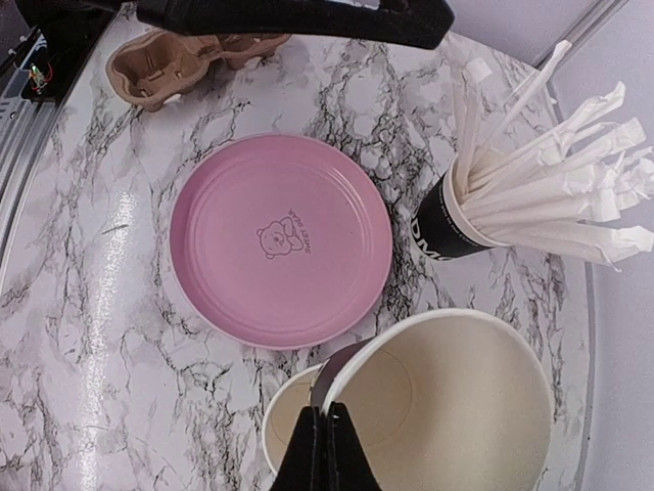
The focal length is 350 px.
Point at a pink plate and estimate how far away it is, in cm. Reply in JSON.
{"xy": [282, 237], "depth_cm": 32.2}
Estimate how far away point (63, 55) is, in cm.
32.5
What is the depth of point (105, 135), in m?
0.320
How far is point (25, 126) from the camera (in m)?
0.304
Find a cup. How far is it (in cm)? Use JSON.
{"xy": [444, 394], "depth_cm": 14.2}
